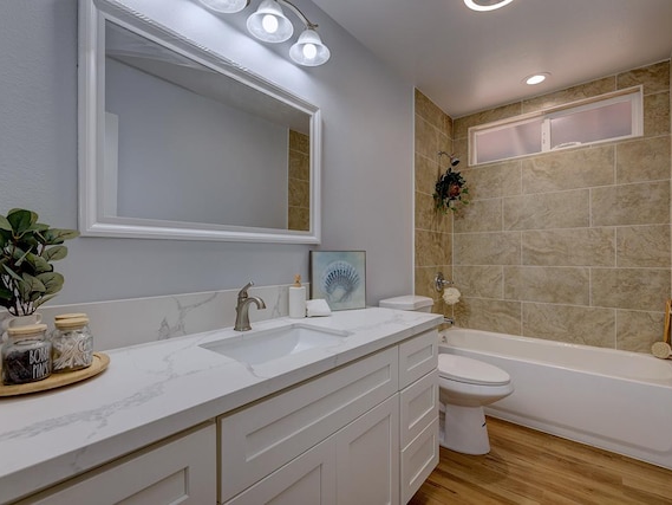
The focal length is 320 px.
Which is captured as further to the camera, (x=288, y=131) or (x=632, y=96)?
(x=632, y=96)

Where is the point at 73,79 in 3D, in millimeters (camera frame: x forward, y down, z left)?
(915, -501, 763)

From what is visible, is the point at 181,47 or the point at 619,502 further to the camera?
the point at 619,502

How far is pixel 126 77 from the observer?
1.02m

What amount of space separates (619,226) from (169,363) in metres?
3.04

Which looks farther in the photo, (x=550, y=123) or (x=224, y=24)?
(x=550, y=123)

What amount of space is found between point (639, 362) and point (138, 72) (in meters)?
3.30

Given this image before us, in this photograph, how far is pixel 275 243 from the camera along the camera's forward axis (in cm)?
149

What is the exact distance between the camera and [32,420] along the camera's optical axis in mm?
554

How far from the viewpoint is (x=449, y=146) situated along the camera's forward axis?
318cm

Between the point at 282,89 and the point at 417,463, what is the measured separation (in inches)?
71.3

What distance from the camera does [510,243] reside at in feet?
9.51

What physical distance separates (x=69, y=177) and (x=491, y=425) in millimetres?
2719

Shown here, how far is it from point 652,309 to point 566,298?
49 centimetres

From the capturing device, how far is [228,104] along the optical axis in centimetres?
132

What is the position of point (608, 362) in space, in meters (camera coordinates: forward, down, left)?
(2.39, 0.80, -1.98)

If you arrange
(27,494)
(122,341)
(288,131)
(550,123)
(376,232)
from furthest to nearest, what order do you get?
(550,123)
(376,232)
(288,131)
(122,341)
(27,494)

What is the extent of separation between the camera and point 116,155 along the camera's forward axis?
994 mm

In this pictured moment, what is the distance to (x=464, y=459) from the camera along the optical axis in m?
1.89

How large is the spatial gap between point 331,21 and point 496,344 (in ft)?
9.03

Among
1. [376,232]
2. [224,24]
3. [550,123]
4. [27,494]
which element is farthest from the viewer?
[550,123]

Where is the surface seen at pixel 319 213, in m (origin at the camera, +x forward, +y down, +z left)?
(1.68, -0.20, 0.09)

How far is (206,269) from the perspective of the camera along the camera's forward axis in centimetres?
123
